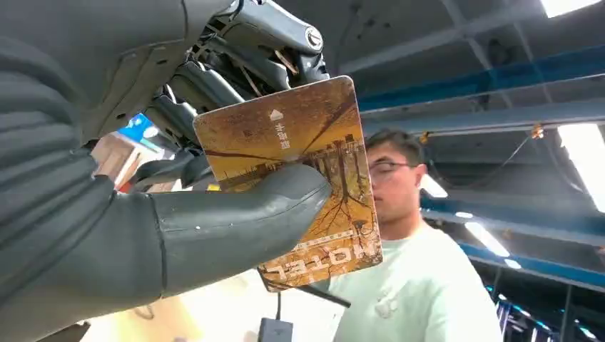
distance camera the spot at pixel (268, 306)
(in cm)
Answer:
Around 46.0 centimetres
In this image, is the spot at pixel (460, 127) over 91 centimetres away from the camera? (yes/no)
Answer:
Yes
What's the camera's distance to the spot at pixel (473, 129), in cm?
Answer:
Around 218.1 centimetres
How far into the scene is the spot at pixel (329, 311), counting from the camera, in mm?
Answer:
Around 519 millimetres
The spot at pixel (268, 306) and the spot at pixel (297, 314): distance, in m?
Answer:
Around 0.054 metres
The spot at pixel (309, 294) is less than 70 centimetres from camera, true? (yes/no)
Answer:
Yes
